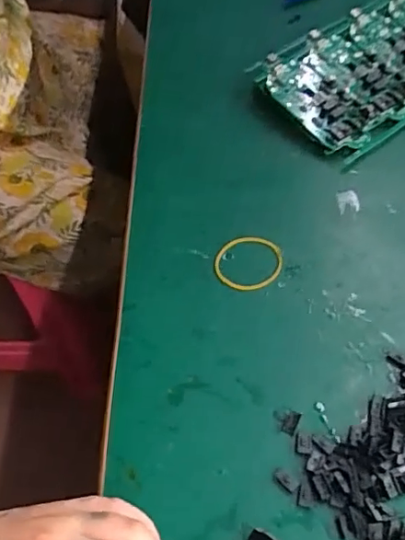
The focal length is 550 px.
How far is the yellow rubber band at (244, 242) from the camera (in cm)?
39.4
